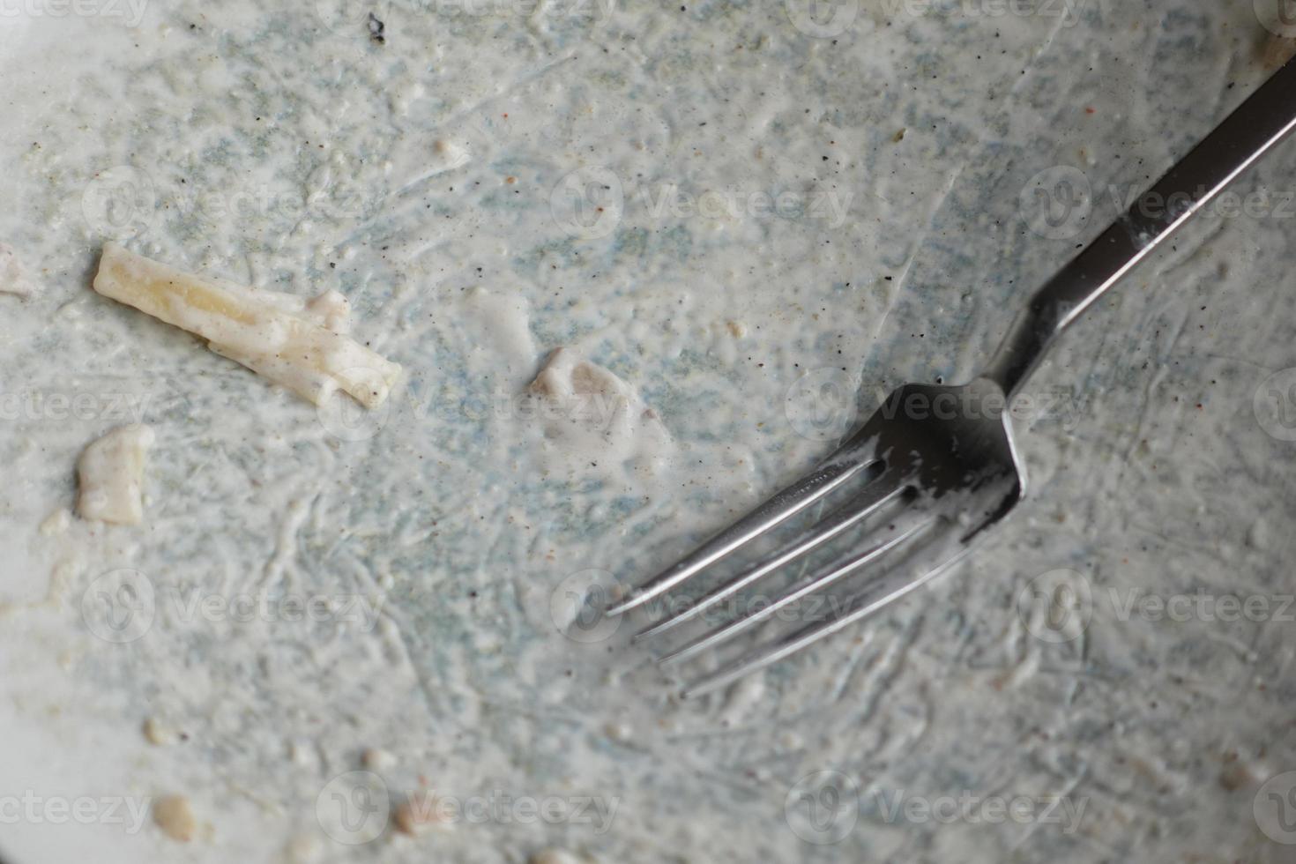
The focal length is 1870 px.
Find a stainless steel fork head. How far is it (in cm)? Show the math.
Pixel: (892, 496)
Opposite edges: (662, 659), (1009, 422)
Size in pixels = sqrt((1009 - 662)**2 + (659 - 422)**2) = 420 px
Physical size ~ 6.1 cm
Distance = focal length * physical size / size in pixels = 1870 * 6.1 / 420 = 27.2 cm
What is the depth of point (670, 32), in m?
0.32
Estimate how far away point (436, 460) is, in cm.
28.4
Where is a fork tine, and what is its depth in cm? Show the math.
Pixel: (838, 621)
Opposite edges: (683, 695), (968, 547)
Size in pixels = sqrt((968 - 683)**2 + (695 - 547)**2) = 321 px
Physical size ~ 4.6 cm
Distance = focal length * physical size / size in pixels = 1870 * 4.6 / 321 = 26.8 cm
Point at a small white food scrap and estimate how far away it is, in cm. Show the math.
Pixel: (256, 326)
Opposite edges: (100, 264), (393, 383)
Size in pixels = sqrt((393 - 100)**2 + (383 - 264)**2) = 316 px
Physical size ~ 4.8 cm
Distance = focal length * physical size / size in pixels = 1870 * 4.8 / 316 = 28.4 cm
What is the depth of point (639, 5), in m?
0.32
